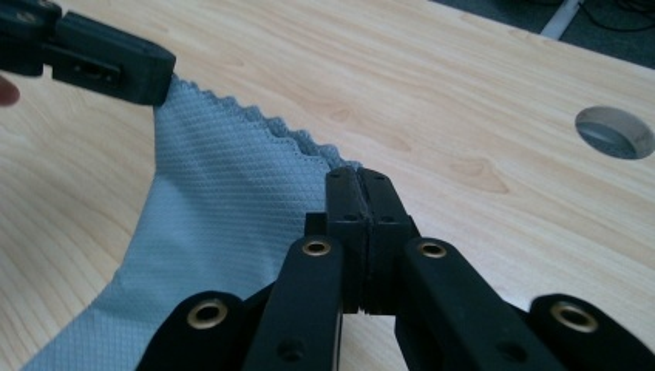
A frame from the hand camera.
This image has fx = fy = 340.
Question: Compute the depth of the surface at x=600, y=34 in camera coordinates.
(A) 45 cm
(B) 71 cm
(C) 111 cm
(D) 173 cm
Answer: (C) 111 cm

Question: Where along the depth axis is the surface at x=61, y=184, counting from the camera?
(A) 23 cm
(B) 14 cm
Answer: (A) 23 cm

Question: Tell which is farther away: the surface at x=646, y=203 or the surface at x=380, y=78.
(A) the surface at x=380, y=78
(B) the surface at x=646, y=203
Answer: (A) the surface at x=380, y=78

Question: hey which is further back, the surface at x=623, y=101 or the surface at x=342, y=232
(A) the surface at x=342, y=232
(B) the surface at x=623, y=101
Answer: (B) the surface at x=623, y=101

